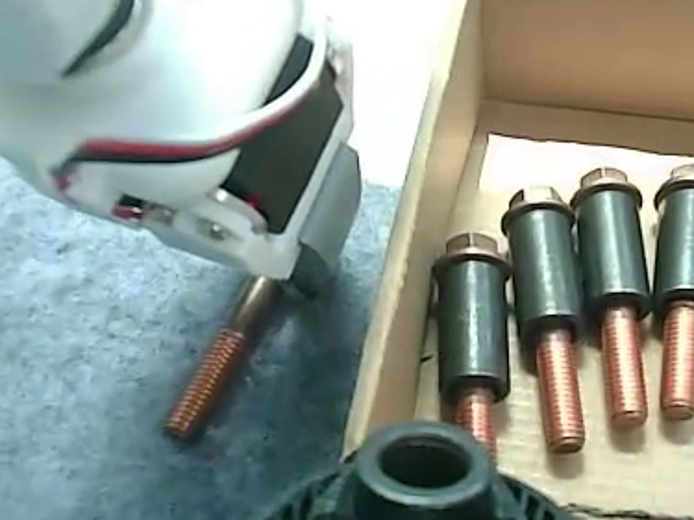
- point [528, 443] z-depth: 7.9 inches
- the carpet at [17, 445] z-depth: 8.5 inches
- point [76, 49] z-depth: 5.8 inches
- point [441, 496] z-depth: 4.2 inches
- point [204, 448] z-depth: 8.3 inches
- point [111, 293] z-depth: 9.5 inches
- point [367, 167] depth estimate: 10.3 inches
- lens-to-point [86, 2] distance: 5.7 inches
